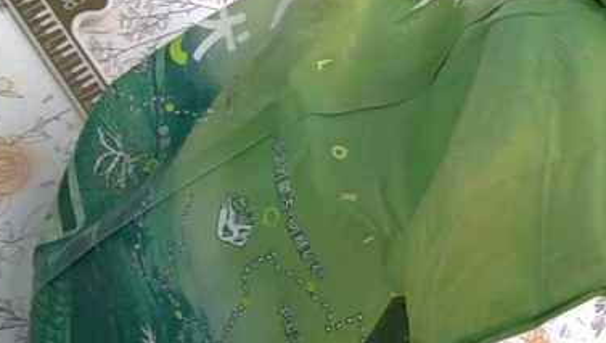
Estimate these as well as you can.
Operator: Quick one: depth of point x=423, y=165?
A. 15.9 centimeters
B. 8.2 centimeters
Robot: A
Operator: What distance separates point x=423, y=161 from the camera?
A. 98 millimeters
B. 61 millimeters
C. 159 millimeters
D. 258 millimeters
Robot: C
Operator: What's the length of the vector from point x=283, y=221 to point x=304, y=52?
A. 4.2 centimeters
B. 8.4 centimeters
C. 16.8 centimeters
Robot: A
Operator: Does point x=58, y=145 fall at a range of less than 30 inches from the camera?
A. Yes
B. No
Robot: A
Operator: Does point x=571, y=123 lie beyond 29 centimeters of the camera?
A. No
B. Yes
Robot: A
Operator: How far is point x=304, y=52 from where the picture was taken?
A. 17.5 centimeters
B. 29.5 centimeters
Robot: A
